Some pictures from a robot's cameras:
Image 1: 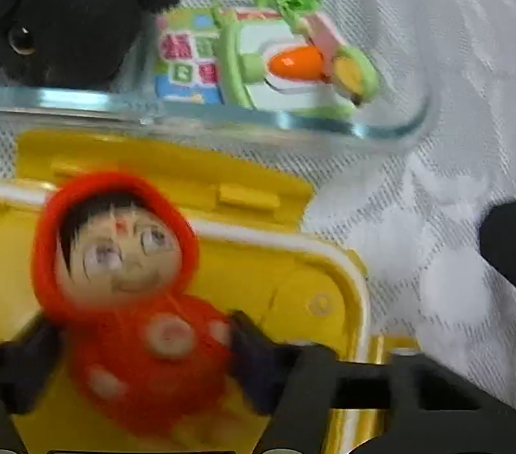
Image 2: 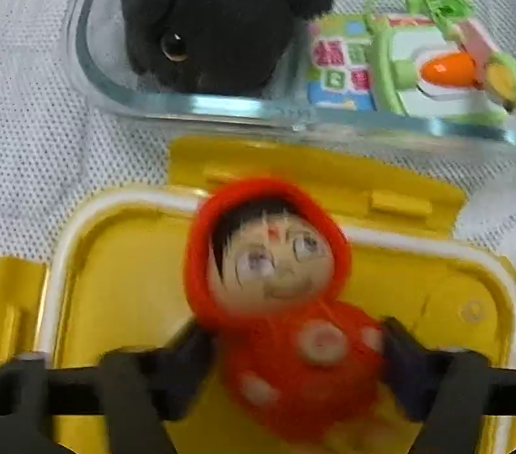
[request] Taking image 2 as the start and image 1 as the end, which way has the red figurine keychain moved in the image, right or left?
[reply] Left.
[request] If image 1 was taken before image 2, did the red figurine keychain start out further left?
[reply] Yes.
